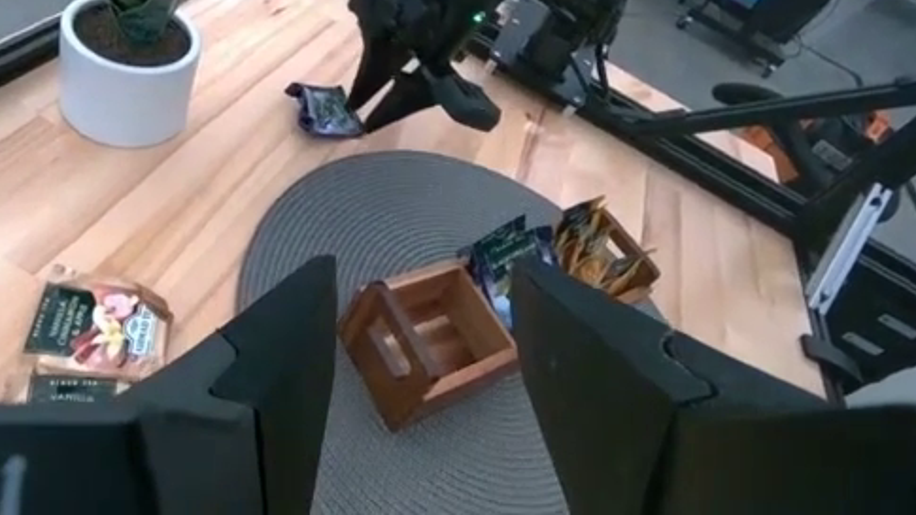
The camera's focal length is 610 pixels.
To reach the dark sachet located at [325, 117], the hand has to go left.
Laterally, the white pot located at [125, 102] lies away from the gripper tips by 0.182 meters left.
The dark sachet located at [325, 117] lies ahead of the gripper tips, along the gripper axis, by 0.425 meters.
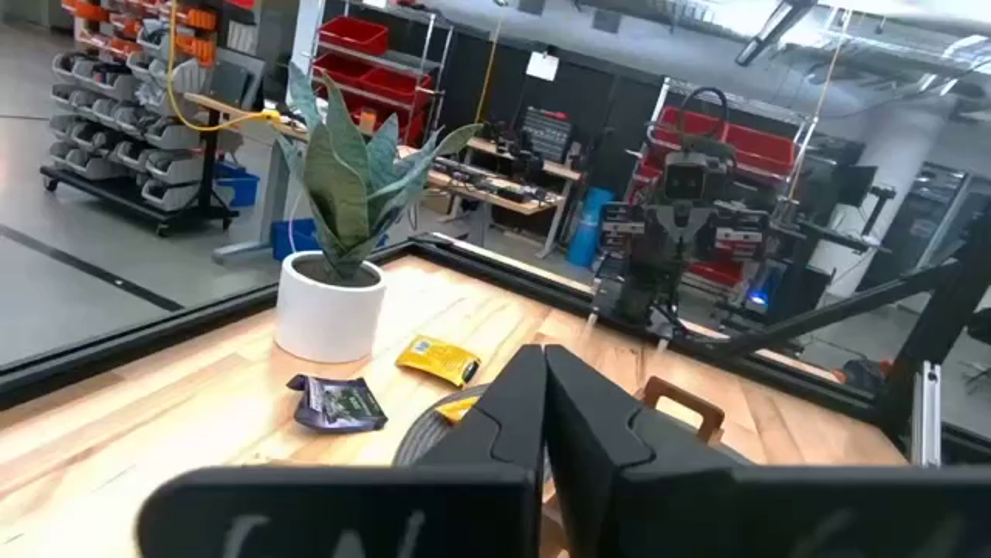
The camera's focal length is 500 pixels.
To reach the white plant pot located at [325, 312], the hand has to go left.
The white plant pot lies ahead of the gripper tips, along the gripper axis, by 0.301 meters.
